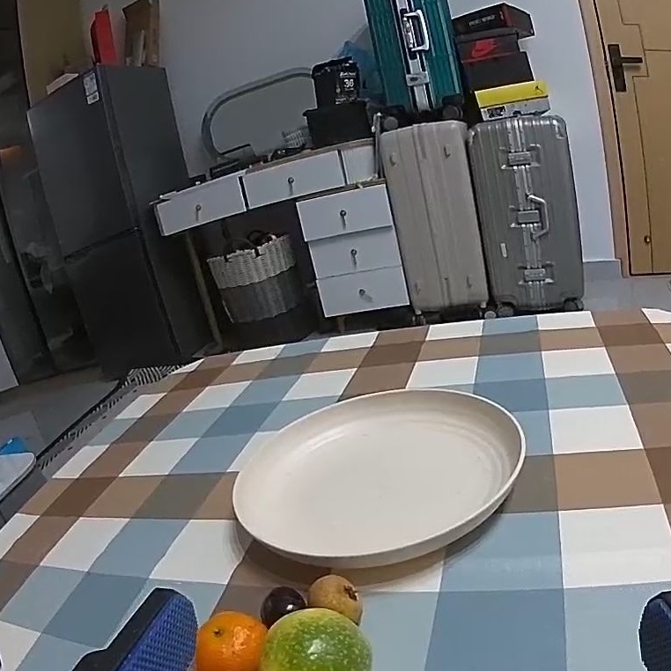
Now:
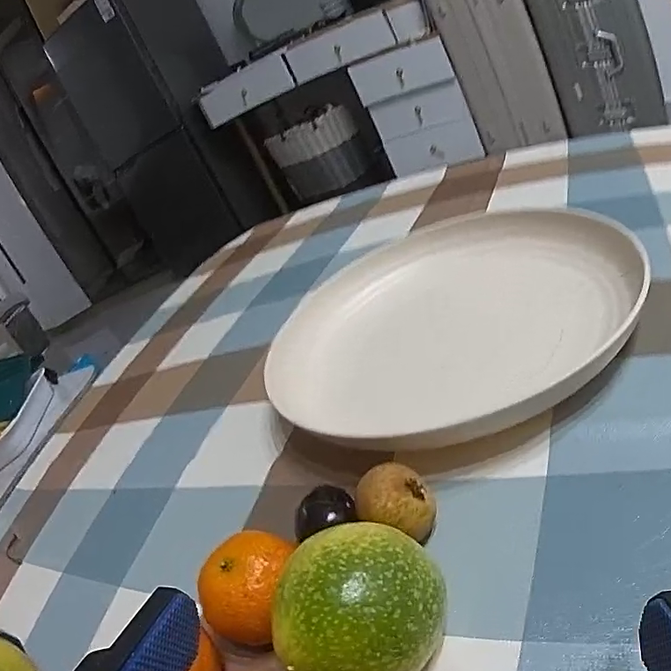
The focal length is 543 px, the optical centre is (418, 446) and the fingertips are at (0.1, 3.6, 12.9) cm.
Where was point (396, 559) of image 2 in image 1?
[345, 630]
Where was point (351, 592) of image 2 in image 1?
[318, 646]
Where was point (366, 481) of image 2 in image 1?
[318, 585]
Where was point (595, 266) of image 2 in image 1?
[488, 443]
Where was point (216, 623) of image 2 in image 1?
out of view
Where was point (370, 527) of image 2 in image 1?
[326, 610]
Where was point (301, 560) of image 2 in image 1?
[284, 626]
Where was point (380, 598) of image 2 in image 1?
[336, 651]
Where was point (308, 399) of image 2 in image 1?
[267, 522]
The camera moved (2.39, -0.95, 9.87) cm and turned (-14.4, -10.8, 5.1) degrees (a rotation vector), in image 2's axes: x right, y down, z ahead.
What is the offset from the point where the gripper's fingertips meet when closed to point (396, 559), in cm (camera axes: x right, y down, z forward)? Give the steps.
Match in image 1: (345, 630)
Lens distortion: too large to triangulate
Estimated depth ≈ 15.5 cm
Right of the camera = (x − centre x) × depth ÷ focal length = (396 − 418) × 15.5 ÷ 543 = -0.6 cm
Down from the camera = (y − centre y) × depth ÷ focal length = (559 − 446) × 15.5 ÷ 543 = 3.2 cm
Offset = (right, down, depth) − fingertips = (-0.6, 3.2, 15.5) − (0.1, 3.6, 12.9) = (-0.7, -0.4, 2.6) cm
Is that point where the fingertips would close? no
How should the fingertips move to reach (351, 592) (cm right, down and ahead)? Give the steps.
Match in image 1: (318, 646)
Lens distortion: too large to triangulate
Estimated depth ≈ 14.4 cm
Right of the camera = (x − centre x) × depth ÷ focal length = (351 − 418) × 14.4 ÷ 543 = -1.8 cm
Down from the camera = (y − centre y) × depth ÷ focal length = (592 − 446) × 14.4 ÷ 543 = 3.9 cm
Offset = (right, down, depth) − fingertips = (-1.8, 3.9, 14.4) − (0.1, 3.6, 12.9) = (-1.9, 0.3, 1.5) cm
Is that point where the fingertips would close? maybe
